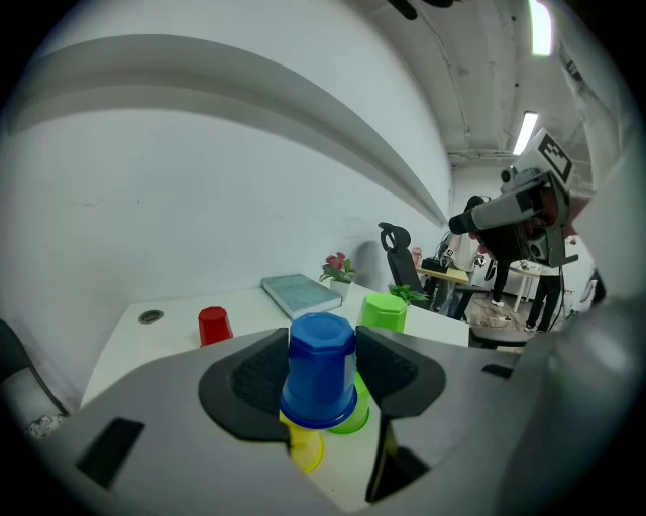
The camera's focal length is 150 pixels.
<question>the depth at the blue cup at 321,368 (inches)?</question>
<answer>Roughly 3 inches.</answer>
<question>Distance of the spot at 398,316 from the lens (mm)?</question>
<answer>Maybe 136 millimetres.</answer>
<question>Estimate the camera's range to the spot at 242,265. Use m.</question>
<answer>Depth: 0.48 metres.</answer>
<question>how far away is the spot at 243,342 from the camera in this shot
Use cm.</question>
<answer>Around 7 centimetres.</answer>
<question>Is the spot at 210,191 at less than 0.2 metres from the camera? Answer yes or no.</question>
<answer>no</answer>
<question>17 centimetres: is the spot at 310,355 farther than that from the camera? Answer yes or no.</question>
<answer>no</answer>
